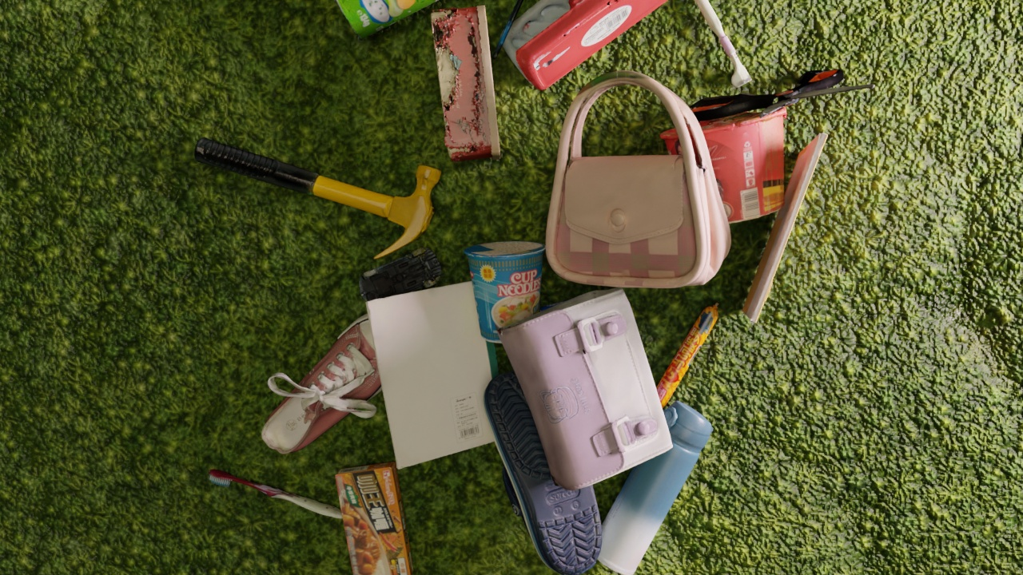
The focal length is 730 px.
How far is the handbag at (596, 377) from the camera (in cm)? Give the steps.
Edge pixels: (558, 303), (621, 472)
Real size ≈ 20.5 cm
Size in the image = √((621 - 558)² + (472 - 303)²) = 180 px
Distance = focal length · real size / size in the image = 730 · 20.5 / 180 = 83.1 cm
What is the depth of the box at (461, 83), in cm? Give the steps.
Edge pixels: (456, 7), (473, 160)
Real size ≈ 17.9 cm
Size in the image = √((473 - 456)² + (160 - 7)²) = 154 px
Distance = focal length · real size / size in the image = 730 · 17.9 / 154 = 84.9 cm
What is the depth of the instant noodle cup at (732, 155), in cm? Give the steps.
Edge pixels: (660, 138), (784, 138)
Real size ≈ 14.0 cm
Size in the image = 784 - 660 = 124 px
Distance = focal length · real size / size in the image = 730 · 14.0 / 124 = 82.4 cm
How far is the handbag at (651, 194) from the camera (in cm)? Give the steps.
Edge pixels: (634, 71), (634, 288)
Real size ≈ 23.7 cm
Size in the image = 288 - 71 = 217 px
Distance = focal length · real size / size in the image = 730 · 23.7 / 217 = 79.7 cm
